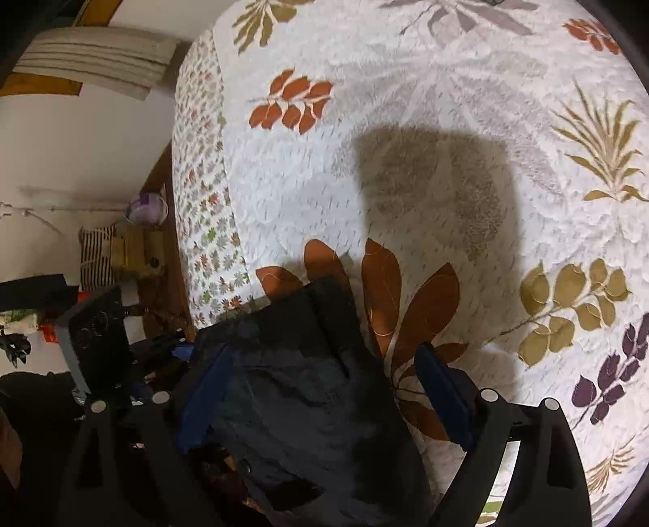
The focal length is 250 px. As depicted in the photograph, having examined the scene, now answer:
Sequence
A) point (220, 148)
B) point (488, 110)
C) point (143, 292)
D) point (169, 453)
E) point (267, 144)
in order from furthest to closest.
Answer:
point (143, 292), point (220, 148), point (267, 144), point (488, 110), point (169, 453)

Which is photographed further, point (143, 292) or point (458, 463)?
point (143, 292)

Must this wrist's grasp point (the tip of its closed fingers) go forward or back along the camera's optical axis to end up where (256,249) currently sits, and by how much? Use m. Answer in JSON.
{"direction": "forward", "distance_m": 0.064}

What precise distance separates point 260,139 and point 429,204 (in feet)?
0.471

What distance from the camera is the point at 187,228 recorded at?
9.59 inches

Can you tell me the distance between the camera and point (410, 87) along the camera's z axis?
12.1 centimetres

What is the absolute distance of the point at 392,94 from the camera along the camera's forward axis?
12.7 centimetres

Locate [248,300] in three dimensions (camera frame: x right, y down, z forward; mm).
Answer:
(-63, 22, 201)

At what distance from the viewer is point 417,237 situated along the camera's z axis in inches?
5.18

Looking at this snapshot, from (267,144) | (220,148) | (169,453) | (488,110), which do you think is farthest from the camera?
(220,148)

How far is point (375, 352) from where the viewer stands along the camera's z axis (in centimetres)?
14.7

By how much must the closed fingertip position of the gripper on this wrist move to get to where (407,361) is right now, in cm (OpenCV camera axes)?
(4.9, 1.5, 0.8)

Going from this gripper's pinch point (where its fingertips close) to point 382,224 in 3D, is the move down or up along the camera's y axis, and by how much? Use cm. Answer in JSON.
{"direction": "up", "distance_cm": 6.7}

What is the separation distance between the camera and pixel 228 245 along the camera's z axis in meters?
0.208

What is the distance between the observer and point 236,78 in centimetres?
19.3

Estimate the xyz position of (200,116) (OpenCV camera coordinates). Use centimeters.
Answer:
(-14.6, -19.0, 22.6)

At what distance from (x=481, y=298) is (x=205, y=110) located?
1.062ft

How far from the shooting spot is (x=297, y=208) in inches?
6.77

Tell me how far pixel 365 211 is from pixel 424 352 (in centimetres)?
8.9

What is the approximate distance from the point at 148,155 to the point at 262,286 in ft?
4.769

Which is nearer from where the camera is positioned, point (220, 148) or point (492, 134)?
point (492, 134)

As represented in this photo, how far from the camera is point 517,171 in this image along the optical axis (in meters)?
0.099

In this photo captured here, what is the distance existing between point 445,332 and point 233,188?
0.648 feet

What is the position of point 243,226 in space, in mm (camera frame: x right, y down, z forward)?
(-66, -41, 197)

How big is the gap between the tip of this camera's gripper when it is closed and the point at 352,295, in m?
0.038

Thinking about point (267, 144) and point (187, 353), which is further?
point (187, 353)

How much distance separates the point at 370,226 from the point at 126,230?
1.648 meters
